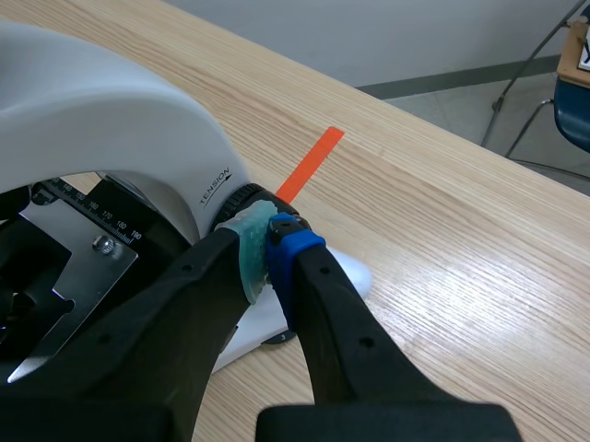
Determine the distance from the opposite-side knob at (246, 193) to point (51, 123). Measure in cm. Answer in JSON. Answer: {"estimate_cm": 12.1}
Which lies at a shorter distance from the camera: point (385, 153) or the opposite-side knob at (246, 193)? Answer in JSON. Answer: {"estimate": "opposite-side knob at (246, 193)"}
Tell me how far into the scene point (73, 78) sits, measured from the camera. Measure in cm. Answer in JSON. Answer: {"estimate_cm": 11.7}
Depth to point (108, 297), please. Measure in cm. Answer in JSON. Answer: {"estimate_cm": 16.0}
hey which is further back, point (74, 112) or point (253, 155)
Answer in JSON. Answer: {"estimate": "point (253, 155)"}
How far is point (51, 123) from where the picture was taken, in cm? Answer in JSON. Answer: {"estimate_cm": 11.0}
How far does the camera sit from point (175, 108), in cm? Answer in JSON. Answer: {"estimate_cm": 14.9}
